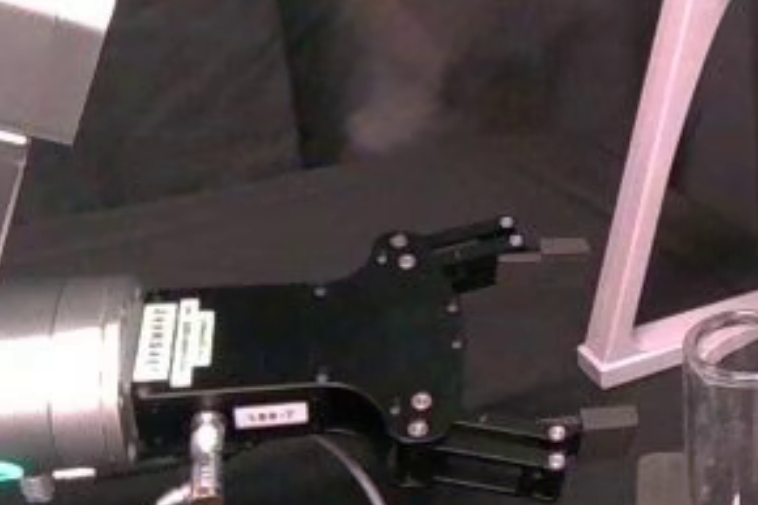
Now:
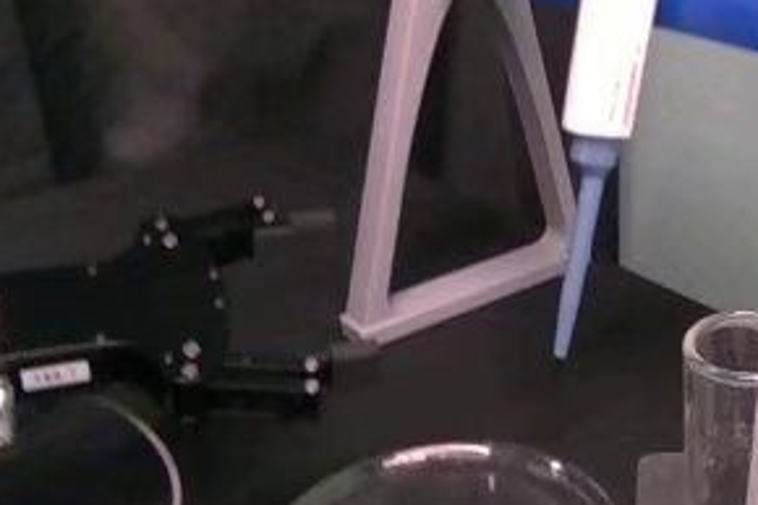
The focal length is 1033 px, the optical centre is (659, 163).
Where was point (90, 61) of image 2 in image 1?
[340, 44]
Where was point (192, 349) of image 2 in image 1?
[422, 400]
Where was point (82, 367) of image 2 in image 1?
[300, 408]
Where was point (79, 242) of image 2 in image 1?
[316, 232]
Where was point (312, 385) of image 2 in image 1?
[556, 459]
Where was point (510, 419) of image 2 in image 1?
out of view
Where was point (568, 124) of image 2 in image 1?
out of view
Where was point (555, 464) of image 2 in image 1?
out of view
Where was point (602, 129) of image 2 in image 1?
out of view
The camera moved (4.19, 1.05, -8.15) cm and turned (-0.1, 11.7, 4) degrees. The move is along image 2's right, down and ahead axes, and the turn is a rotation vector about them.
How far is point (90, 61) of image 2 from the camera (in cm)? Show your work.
Match in image 1: (340, 44)
Lens distortion: small
With the camera's turn undone = (340, 44) rotated by (0.1, -11.7, -4) degrees = (81, 64)
Disparity in x = 81 - 90 = -9 px, too small to triangulate
Estimated depth ≈ 75.9 cm
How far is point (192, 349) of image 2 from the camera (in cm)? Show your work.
Match in image 1: (422, 400)
Lens distortion: small
With the camera's turn undone = (422, 400) rotated by (0.1, -11.7, -4) degrees = (205, 439)
Disparity in y = 439 - 349 = 90 px
Pixels from centre = 439 - 163 = 276 px
Depth = (focal length * move down - pixels from centre * move ahead) / disparity = (1033 * 1.05 - 276 * (-8.15)) / 90 = (1084.65 - (-2249.4)) / 90 = 3334.05 / 90 = 37.0 cm
